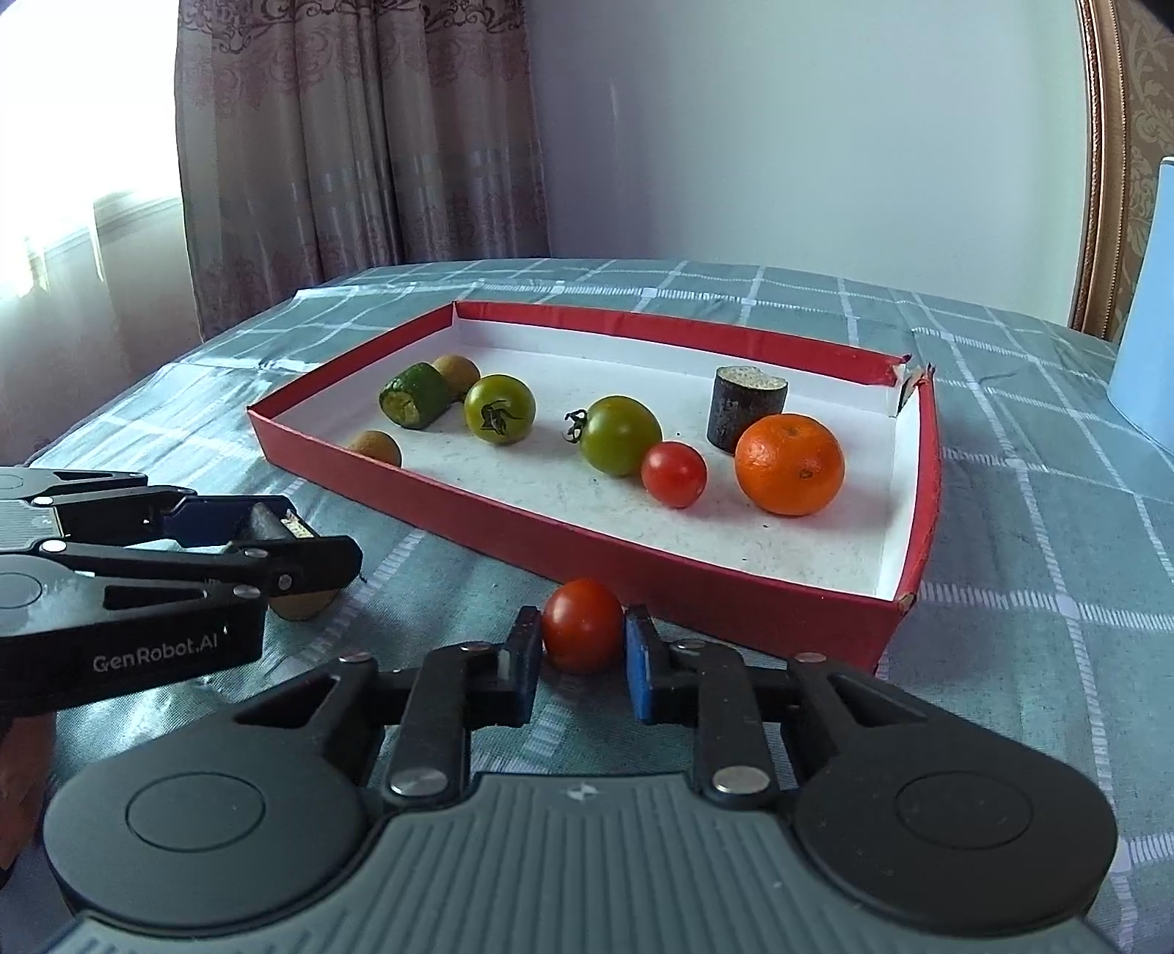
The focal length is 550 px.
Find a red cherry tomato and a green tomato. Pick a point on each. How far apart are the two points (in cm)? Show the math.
Red cherry tomato: at (674, 475), depth ≈ 21.3 cm
Green tomato: at (499, 405), depth ≈ 25.3 cm
Gap across the image ≈ 8.2 cm
Depth gap = 25.3 - 21.3 = 4.0 cm
Total distance = √(gap across the image² + depth gap²) = √(8.2² + 4.0²) = 9.1 cm
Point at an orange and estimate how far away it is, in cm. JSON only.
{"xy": [789, 461], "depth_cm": 19.8}
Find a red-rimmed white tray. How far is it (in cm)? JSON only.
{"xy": [739, 548], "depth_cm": 20.0}
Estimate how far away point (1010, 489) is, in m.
0.211
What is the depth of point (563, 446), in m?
0.268
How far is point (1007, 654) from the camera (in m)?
0.140
